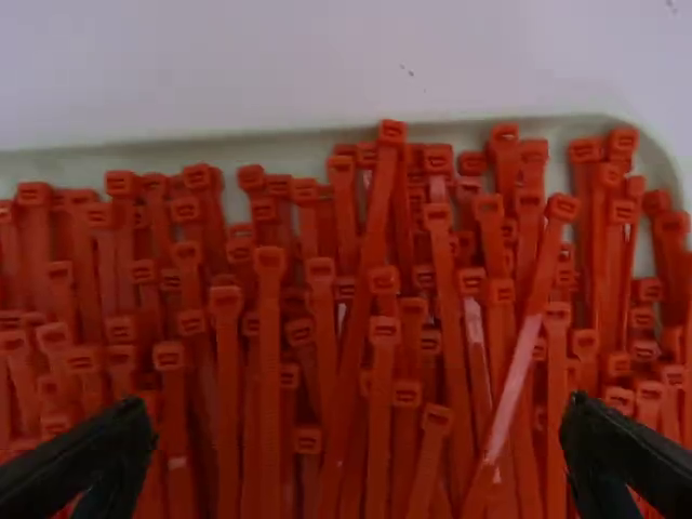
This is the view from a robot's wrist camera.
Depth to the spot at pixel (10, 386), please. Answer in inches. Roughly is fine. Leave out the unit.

5

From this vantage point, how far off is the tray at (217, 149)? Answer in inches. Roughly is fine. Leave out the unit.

6

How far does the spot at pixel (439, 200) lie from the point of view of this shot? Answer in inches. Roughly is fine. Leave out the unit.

6

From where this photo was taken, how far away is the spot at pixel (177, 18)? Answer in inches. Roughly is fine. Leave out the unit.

6

